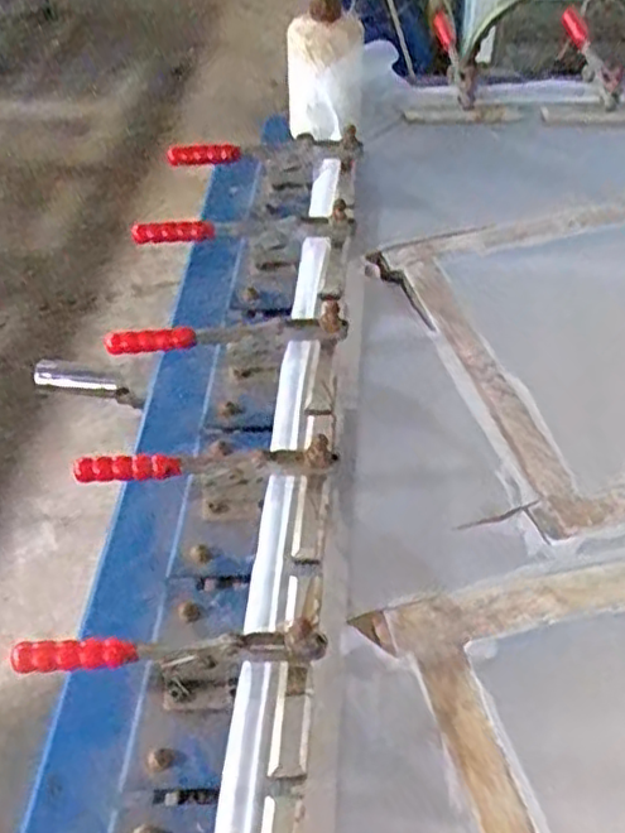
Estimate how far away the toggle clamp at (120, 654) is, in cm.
55.5
